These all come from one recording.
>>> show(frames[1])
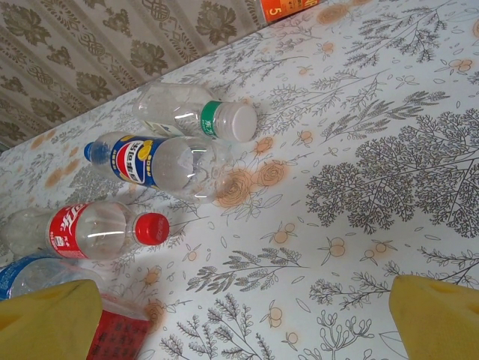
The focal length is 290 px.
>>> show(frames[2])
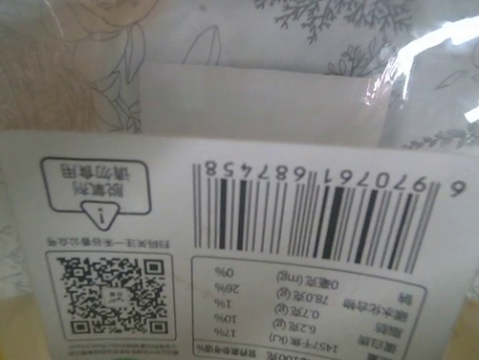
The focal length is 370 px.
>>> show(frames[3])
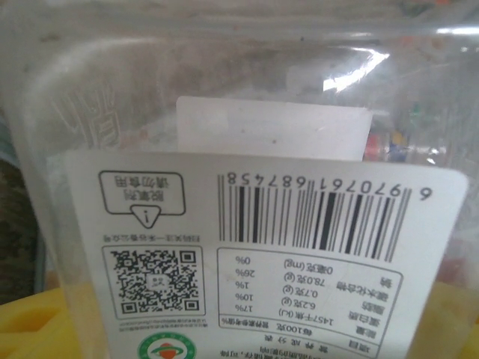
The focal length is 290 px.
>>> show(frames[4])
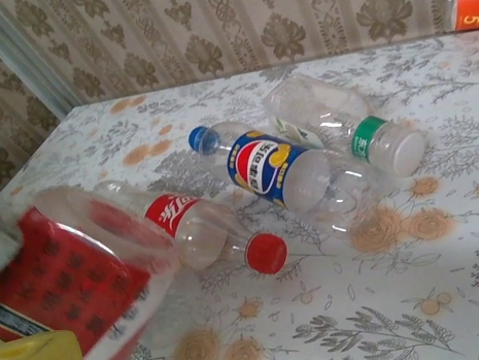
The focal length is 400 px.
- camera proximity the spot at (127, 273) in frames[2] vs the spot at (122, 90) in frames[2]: spot at (127, 273) in frames[2]
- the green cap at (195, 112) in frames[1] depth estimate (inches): 12
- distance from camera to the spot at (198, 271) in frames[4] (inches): 15
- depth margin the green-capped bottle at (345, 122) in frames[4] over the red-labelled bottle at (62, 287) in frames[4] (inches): 8
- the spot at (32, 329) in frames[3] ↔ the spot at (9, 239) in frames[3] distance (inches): 21
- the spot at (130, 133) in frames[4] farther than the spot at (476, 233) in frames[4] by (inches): 14
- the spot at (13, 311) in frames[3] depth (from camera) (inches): 3
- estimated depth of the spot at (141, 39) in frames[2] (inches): 4
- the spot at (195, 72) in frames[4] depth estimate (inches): 27
